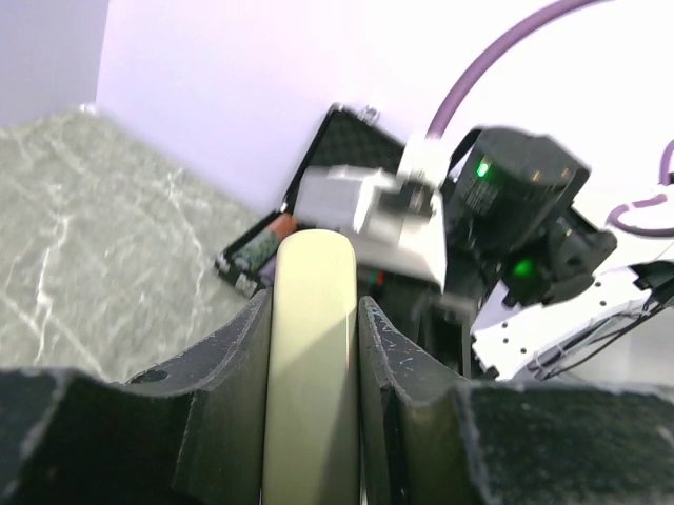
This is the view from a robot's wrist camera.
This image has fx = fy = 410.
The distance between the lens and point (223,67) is 69 cm.
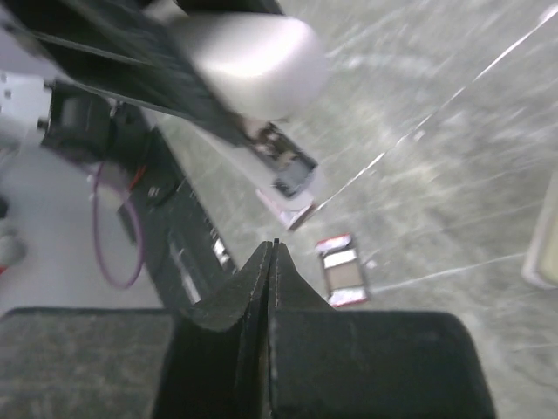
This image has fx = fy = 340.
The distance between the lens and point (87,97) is 41 cm.
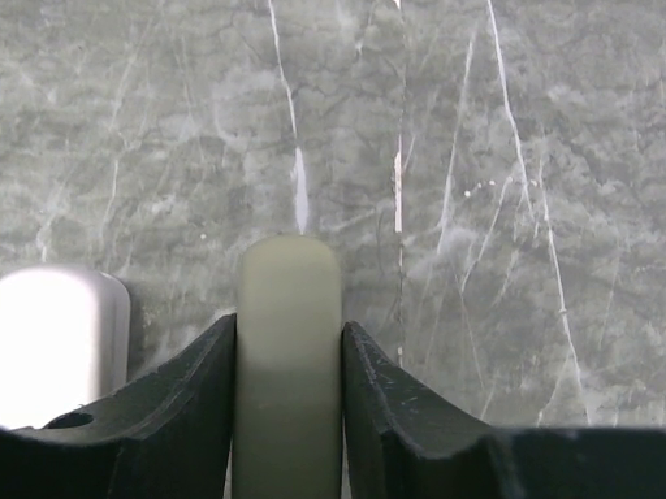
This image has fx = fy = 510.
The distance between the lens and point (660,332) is 23 cm.
